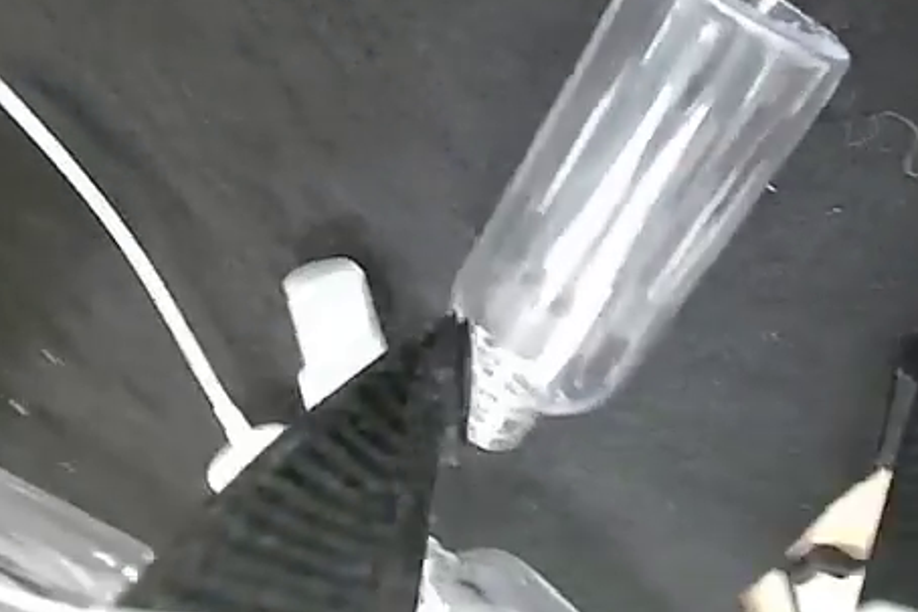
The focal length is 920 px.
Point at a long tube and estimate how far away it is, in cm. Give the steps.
Pixel: (126, 243)
Opposite edges: (6, 83), (248, 436)
Apparent span = √((248 − 6)² + (436 − 83)²) = 428 px
True span ≈ 9.9 cm
Depth = focal length × true span / apparent span = 920 × 9.9 / 428 = 21.3 cm
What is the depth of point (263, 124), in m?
0.196
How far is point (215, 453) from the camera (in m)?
0.243
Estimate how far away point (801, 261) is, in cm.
20.7
